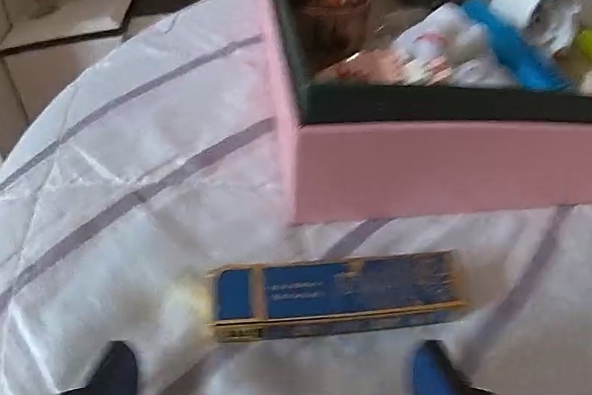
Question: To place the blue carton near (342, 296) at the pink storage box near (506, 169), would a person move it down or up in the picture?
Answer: up

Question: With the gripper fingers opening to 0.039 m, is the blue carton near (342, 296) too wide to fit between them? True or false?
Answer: false

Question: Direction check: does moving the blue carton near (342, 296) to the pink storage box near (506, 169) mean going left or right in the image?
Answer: right

